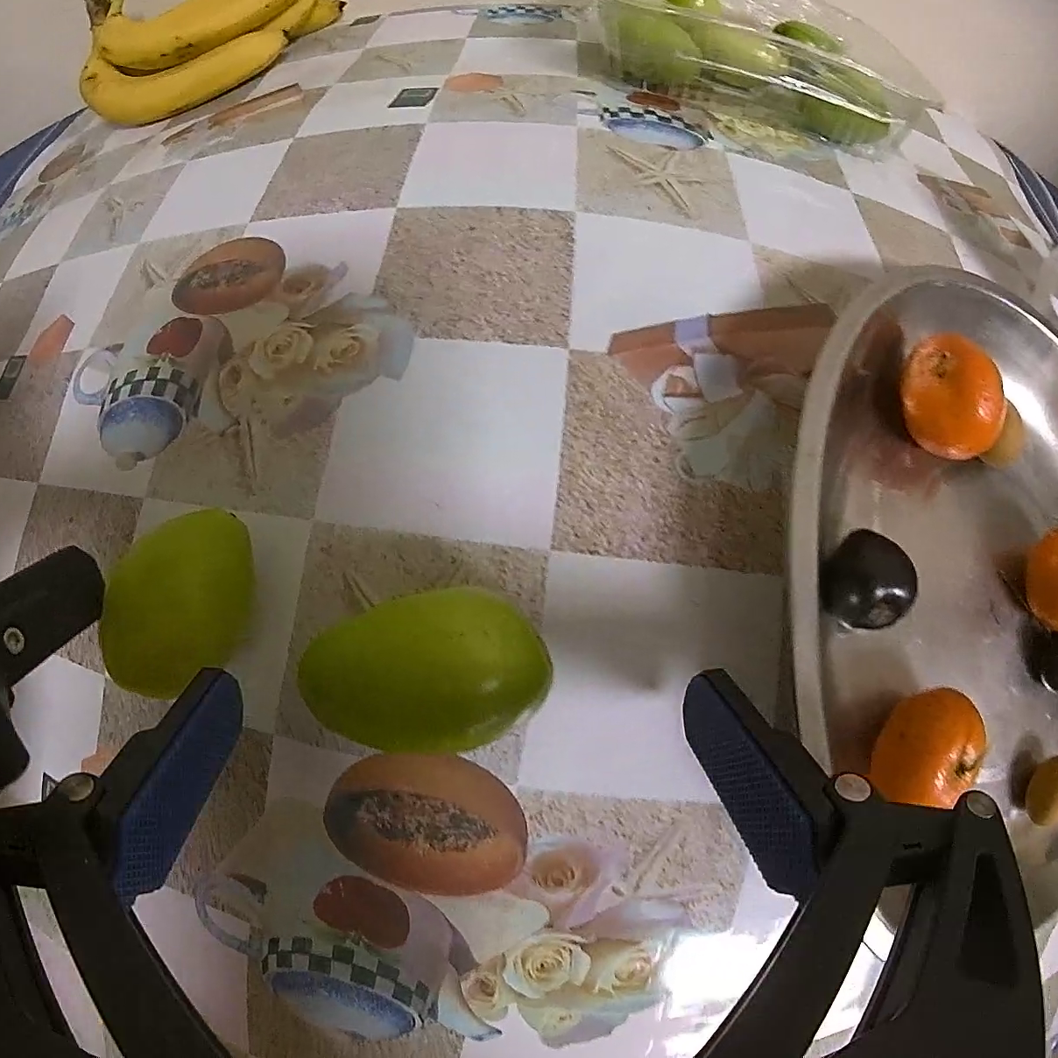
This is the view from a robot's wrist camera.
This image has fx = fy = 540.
The green fruit located at column 429, row 672 measures 3 cm across.
The photo places the green fruit located at column 429, row 672 at a depth of 10 cm.
The dark fruit located at column 867, row 577 lies at a distance from the green fruit located at column 429, row 672 of about 11 cm.
